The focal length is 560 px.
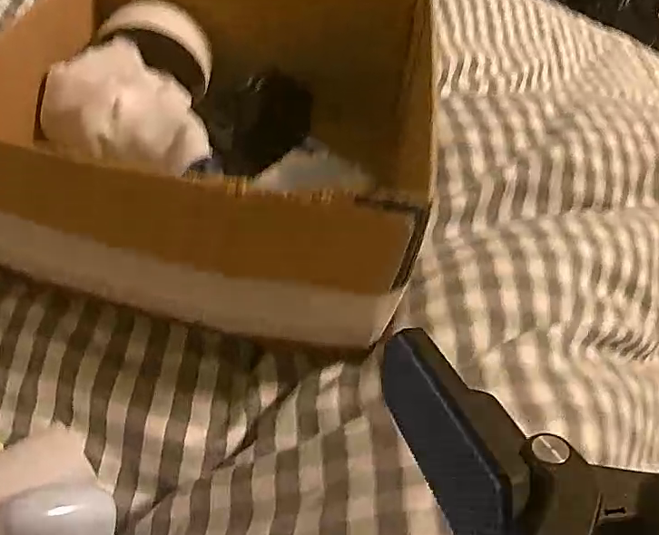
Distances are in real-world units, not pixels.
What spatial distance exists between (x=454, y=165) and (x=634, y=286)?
13.4 cm

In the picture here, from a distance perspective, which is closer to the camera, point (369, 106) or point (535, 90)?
point (369, 106)

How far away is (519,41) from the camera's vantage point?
485 mm

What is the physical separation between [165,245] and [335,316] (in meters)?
0.072

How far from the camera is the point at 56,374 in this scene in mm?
229

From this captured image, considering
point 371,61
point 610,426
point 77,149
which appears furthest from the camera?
point 371,61

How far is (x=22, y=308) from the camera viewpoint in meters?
0.246

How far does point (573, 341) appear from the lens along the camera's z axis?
235 millimetres

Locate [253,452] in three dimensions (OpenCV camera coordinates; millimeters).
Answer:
(-27, 76, 221)

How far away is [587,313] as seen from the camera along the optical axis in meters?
0.260

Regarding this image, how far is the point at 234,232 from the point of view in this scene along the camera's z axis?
0.623ft

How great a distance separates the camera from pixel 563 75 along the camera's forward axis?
49.3 cm

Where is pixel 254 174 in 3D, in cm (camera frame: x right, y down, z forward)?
(-4.0, -5.0, 29.5)

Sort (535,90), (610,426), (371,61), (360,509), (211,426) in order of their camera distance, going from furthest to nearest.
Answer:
(535,90)
(371,61)
(211,426)
(610,426)
(360,509)

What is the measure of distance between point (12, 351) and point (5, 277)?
0.045 meters

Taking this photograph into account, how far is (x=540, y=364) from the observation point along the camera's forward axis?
0.213 meters

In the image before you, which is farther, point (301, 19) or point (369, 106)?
point (369, 106)

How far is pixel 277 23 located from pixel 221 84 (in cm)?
5.8

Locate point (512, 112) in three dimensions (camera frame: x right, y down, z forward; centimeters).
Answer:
(12.9, -9.8, 36.0)

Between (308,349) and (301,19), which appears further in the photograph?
(301,19)

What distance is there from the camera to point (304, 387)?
0.797ft

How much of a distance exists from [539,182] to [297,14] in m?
0.178

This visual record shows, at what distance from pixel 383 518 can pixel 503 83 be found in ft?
1.213
